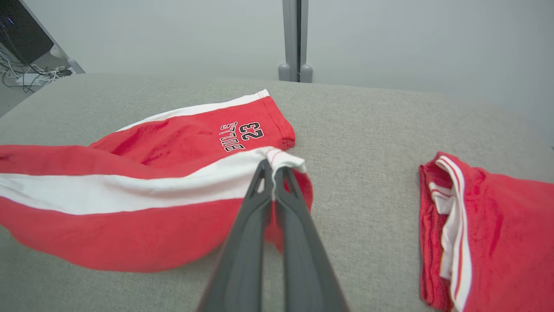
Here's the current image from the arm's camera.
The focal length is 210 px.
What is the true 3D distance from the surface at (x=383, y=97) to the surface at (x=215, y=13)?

0.524 m

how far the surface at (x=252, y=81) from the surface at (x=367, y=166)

0.280 m

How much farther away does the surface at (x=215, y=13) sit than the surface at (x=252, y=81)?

0.169 m

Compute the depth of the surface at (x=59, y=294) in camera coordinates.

0.209 m

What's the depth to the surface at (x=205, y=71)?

0.765 m

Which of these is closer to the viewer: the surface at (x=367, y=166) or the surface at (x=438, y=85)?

the surface at (x=367, y=166)

